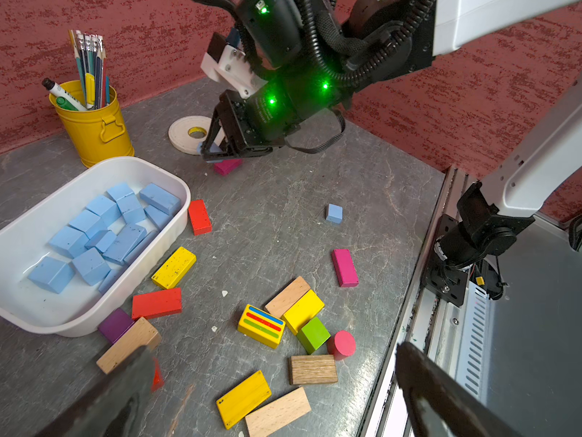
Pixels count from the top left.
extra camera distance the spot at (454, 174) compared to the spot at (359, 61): 19.0 inches
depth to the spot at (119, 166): 15.1 inches
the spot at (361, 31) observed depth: 8.8 inches
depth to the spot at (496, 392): 14.8 inches
